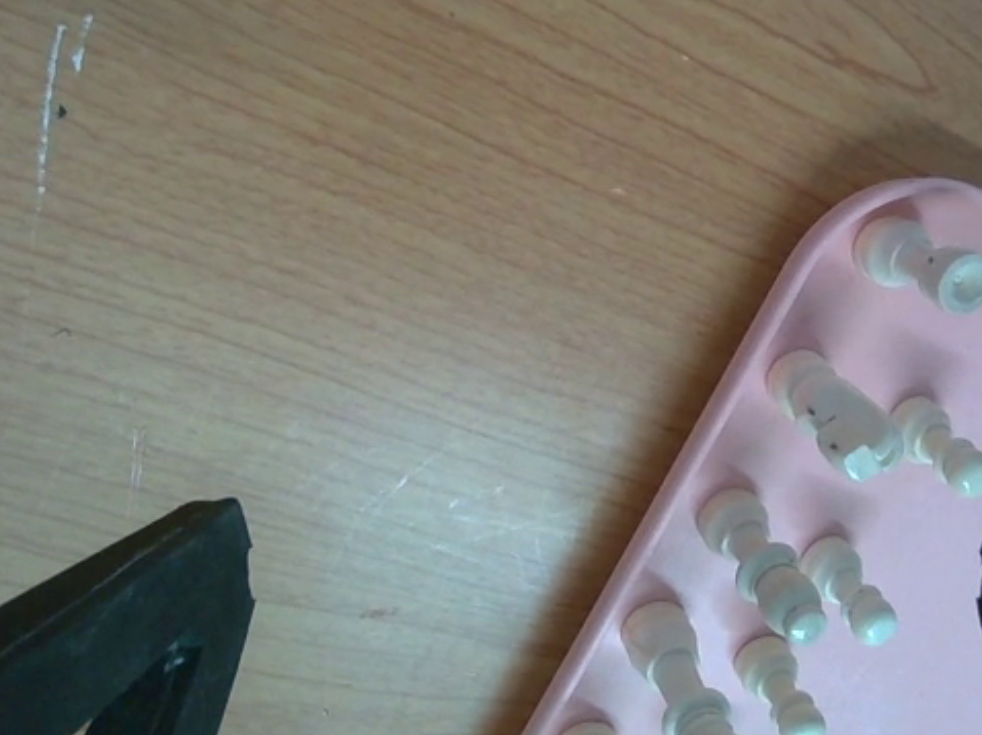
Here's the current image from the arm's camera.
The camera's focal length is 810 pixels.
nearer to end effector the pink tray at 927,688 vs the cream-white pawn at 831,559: The cream-white pawn
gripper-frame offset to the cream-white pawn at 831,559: Right: 2.2 inches / down: 3.4 inches / forward: 3.4 inches
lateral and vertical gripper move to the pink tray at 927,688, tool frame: Right: 3.7 inches / down: 5.8 inches
